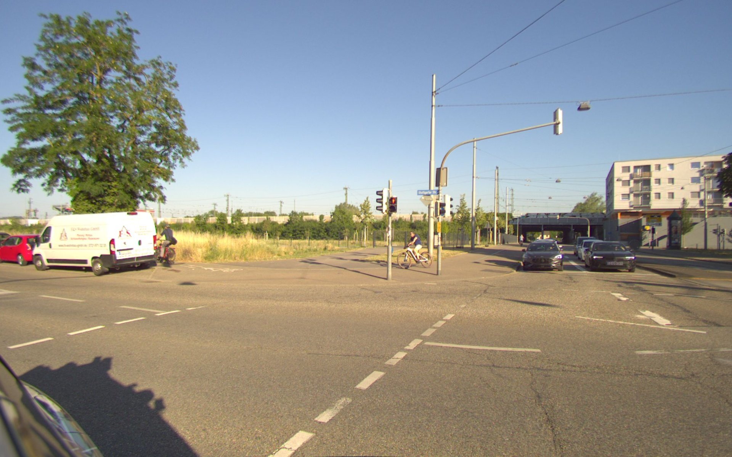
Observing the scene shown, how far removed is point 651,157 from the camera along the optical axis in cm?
7691

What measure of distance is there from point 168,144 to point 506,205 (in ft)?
192

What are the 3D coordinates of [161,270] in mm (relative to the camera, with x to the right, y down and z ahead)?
(-8464, 1820, 16219)

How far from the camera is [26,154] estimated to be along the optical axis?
23871mm

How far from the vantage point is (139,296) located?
9.18 m

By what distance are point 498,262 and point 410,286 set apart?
12722 millimetres

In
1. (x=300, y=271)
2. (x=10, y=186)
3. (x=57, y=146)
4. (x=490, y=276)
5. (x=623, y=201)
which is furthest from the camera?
(x=623, y=201)

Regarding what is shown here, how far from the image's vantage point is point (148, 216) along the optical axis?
53.9 ft

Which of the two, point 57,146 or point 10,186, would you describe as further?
point 57,146

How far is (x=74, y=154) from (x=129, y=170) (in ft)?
11.2

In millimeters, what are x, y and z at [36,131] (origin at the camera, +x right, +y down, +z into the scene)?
(-18781, -5383, 22079)

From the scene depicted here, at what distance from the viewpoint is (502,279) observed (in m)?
14.1

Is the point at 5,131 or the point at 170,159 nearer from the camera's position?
the point at 5,131

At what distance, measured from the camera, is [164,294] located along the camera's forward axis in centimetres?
971

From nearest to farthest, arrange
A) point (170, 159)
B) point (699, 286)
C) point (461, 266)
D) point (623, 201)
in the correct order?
point (699, 286) → point (461, 266) → point (170, 159) → point (623, 201)

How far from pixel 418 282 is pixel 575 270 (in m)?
9.85

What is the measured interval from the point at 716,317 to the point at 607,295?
286 centimetres

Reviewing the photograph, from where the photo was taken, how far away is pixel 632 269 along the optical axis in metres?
17.8

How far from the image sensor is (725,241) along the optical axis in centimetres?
6877

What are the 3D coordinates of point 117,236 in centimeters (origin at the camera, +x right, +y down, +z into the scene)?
(-966, 35, 1510)

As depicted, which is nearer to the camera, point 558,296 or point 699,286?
point 558,296

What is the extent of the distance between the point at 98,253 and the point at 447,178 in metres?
14.2

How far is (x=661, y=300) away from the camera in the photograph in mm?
8883
